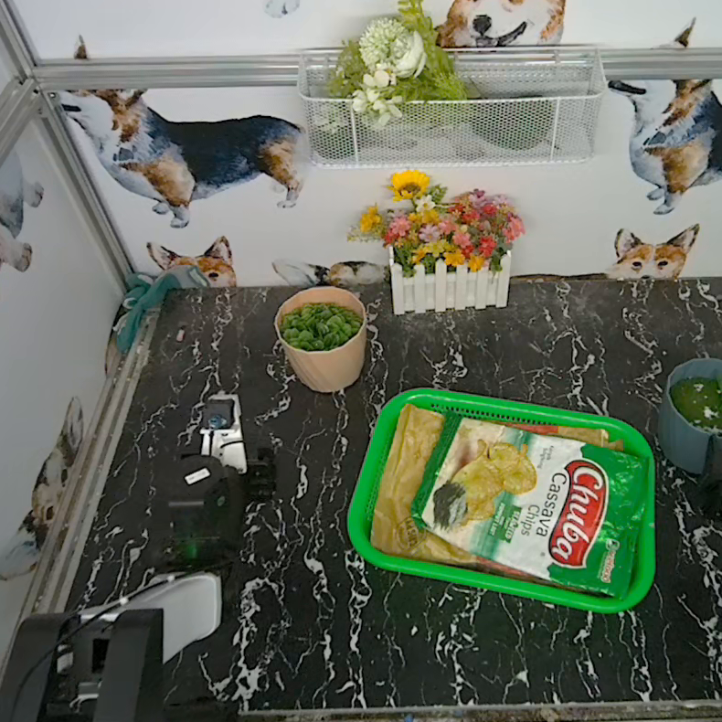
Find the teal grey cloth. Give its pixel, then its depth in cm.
(158, 317), 121.2 cm
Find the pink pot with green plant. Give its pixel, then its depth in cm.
(322, 331), 101.9 cm
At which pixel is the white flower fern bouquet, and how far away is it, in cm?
(395, 63), 79.9 cm
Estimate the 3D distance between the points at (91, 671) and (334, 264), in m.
0.857
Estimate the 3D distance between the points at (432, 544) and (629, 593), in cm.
24.1
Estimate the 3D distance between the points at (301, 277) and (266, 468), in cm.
53.1
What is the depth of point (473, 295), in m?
1.192
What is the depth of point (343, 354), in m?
0.996
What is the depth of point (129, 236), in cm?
117.9
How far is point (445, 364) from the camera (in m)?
1.133
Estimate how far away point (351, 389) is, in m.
1.099
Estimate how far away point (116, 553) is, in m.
0.923
